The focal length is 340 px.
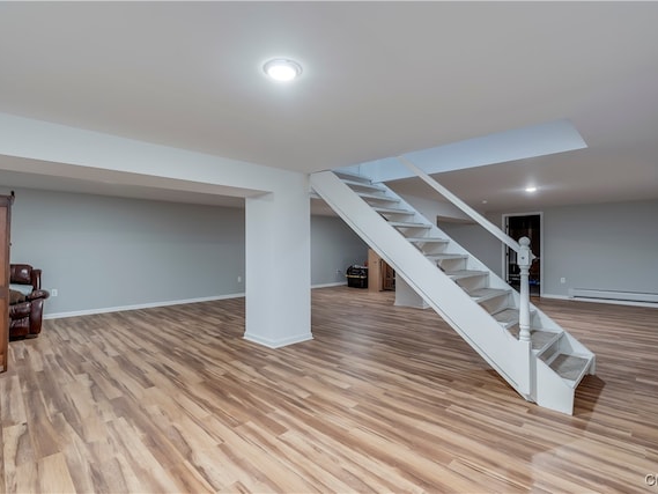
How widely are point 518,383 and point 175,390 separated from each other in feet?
9.03

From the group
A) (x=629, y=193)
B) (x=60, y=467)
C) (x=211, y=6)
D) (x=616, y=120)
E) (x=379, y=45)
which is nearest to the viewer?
(x=211, y=6)

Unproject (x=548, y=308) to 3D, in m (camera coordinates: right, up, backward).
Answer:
(4.14, -1.16, -6.46)

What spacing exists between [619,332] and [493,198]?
8.99 feet

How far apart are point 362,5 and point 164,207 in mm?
6306

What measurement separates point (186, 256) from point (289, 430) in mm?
5499

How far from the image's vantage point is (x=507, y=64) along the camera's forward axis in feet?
5.41

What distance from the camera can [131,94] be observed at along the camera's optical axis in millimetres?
1909

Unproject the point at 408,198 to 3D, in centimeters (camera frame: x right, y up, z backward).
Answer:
(143, 87, -609)

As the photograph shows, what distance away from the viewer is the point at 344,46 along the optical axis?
1.47 meters

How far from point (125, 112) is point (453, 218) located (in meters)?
6.38

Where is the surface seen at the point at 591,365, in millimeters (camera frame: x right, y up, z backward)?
(2407, -1083, -3150)

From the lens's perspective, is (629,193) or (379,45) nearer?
(379,45)

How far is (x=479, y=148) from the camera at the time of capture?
12.3ft

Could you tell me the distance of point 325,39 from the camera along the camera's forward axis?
1.43 metres

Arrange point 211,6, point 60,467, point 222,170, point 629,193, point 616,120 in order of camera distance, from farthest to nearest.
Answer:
point 629,193
point 222,170
point 616,120
point 60,467
point 211,6

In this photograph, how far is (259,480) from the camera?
5.61 feet

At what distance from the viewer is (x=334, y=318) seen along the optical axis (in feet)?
18.1

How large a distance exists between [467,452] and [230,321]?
4.07 meters

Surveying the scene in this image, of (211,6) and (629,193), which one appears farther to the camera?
(629,193)

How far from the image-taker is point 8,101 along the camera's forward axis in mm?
1978

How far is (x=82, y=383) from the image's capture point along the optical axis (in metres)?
2.84
